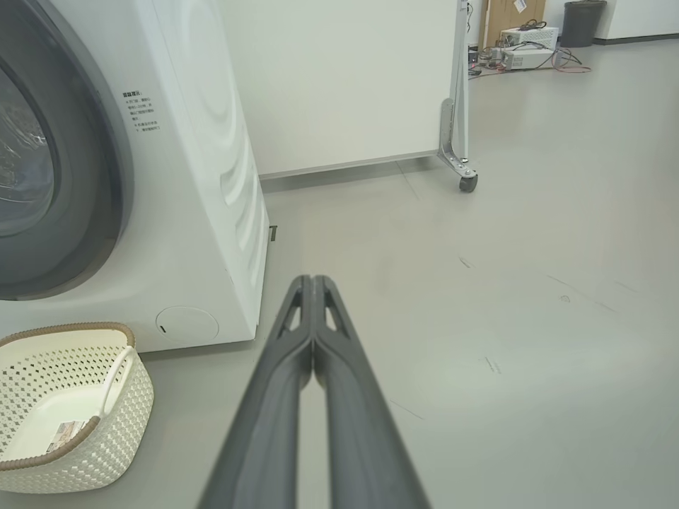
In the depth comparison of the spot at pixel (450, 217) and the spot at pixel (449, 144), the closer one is the spot at pixel (450, 217).
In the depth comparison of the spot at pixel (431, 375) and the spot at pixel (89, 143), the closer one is the spot at pixel (89, 143).
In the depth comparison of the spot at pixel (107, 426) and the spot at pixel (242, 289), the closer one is the spot at pixel (107, 426).
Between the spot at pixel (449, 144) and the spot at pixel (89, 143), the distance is one hundred eight centimetres.
